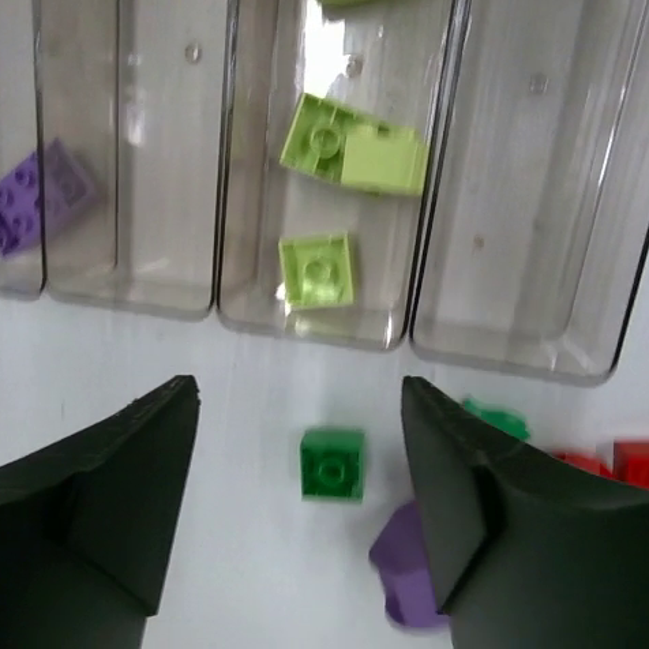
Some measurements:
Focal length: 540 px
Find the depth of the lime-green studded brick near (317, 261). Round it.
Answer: About 0.25 m.
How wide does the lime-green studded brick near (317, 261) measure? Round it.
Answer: It measures about 0.03 m.
